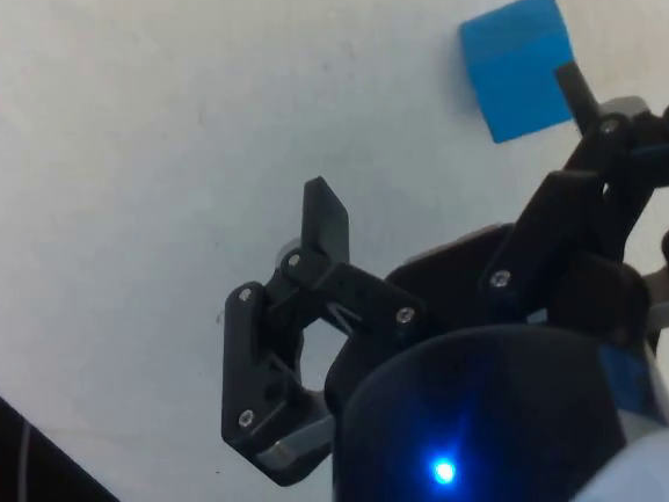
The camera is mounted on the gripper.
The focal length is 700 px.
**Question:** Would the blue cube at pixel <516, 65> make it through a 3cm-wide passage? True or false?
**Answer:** False

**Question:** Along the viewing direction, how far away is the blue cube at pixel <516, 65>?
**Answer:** Its depth is about 338mm.

